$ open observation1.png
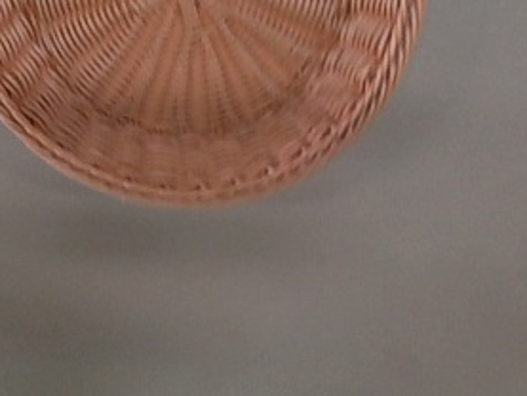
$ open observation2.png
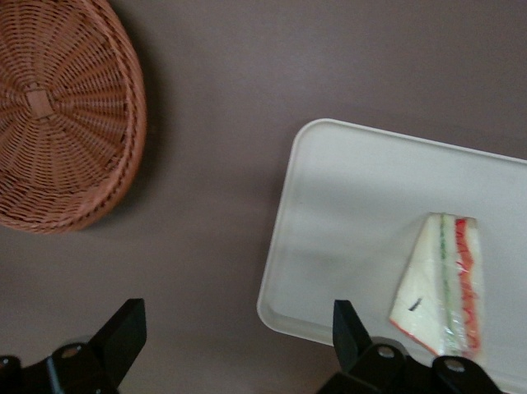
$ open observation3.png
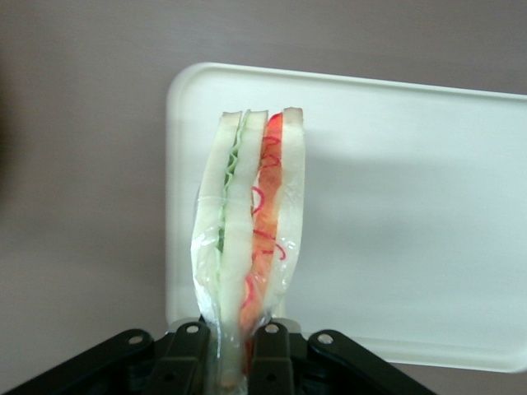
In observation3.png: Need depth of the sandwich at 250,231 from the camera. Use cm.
13.0
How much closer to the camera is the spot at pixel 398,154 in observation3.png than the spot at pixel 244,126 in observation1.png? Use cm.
23.9
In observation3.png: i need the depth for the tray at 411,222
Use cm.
29.3
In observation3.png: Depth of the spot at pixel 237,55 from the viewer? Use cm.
25.5
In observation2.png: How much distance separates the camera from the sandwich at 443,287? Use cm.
36.5
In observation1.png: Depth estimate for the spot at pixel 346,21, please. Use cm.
49.2
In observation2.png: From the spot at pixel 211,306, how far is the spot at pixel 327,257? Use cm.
16.8
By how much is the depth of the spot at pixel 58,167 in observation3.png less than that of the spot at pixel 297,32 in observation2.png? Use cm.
4.4
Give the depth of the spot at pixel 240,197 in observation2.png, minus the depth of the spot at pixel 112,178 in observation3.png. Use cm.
9.3
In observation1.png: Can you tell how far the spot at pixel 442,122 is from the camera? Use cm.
54.0
